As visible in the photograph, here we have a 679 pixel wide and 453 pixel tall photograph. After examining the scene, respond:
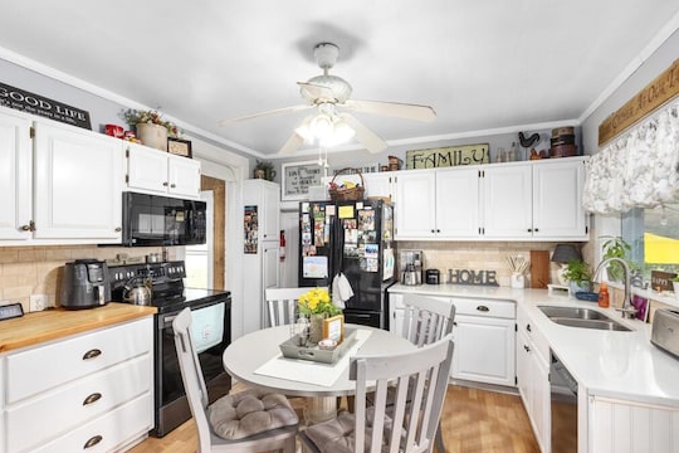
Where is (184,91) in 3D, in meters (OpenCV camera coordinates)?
(-1.19, -1.03, 2.68)

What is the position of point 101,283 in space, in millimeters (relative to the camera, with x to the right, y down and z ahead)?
(-1638, 393, 2339)

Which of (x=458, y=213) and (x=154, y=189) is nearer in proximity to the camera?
(x=154, y=189)

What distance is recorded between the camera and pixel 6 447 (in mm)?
1542

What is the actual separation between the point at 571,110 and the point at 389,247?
2.00 meters

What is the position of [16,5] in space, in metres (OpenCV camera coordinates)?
(-1.55, -1.06, 1.64)

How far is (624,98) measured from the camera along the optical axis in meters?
2.60

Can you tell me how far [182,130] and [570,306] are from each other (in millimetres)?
3615

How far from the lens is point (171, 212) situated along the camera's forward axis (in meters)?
2.80

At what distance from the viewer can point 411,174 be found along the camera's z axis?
12.6 ft

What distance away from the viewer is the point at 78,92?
2.44 m

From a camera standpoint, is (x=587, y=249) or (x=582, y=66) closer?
(x=582, y=66)

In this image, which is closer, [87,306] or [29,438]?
[29,438]

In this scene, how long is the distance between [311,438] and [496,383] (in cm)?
223

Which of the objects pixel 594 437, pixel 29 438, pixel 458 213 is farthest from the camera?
pixel 458 213

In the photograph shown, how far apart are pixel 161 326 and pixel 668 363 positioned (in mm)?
2715

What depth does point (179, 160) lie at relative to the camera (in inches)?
114

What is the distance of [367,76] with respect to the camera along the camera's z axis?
2.48 metres

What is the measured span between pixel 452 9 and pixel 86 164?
2.31 metres

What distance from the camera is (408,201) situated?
3833 millimetres

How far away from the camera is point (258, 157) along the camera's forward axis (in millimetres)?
4637

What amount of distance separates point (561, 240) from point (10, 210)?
4197mm

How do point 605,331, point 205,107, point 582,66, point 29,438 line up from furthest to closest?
1. point 205,107
2. point 582,66
3. point 605,331
4. point 29,438
